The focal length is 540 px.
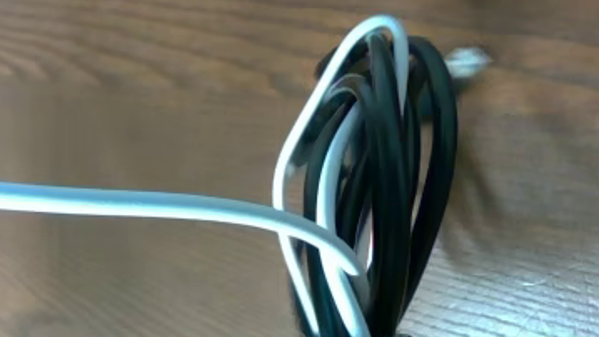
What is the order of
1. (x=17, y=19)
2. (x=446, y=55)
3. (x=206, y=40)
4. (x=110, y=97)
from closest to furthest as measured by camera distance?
1. (x=446, y=55)
2. (x=206, y=40)
3. (x=110, y=97)
4. (x=17, y=19)

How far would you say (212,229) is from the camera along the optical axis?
12.73 inches

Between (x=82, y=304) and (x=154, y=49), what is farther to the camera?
(x=82, y=304)

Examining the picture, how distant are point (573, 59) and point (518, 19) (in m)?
0.028

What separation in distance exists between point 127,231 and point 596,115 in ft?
0.988

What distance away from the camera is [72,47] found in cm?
43.3

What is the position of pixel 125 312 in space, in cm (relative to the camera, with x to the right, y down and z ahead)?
(-11.8, 10.0, 37.9)

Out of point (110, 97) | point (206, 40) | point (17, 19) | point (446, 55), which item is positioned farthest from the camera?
point (17, 19)

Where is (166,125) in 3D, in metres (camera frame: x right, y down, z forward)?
(-0.084, -0.026, 0.356)

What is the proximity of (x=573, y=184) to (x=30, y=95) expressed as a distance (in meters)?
0.433

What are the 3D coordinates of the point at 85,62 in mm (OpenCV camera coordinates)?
(-156, -77, 420)

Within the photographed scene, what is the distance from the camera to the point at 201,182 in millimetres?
332

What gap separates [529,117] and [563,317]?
0.078m

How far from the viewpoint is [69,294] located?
427 mm

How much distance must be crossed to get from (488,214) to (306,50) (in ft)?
0.416

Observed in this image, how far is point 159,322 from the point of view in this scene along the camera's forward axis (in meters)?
0.354

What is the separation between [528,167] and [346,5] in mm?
120

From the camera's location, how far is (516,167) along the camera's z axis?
209mm

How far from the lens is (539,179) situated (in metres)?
0.203

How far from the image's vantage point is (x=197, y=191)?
33.3 cm

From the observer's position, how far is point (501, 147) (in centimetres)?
21.4

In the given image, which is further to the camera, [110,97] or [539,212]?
[110,97]

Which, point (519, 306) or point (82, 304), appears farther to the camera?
point (82, 304)
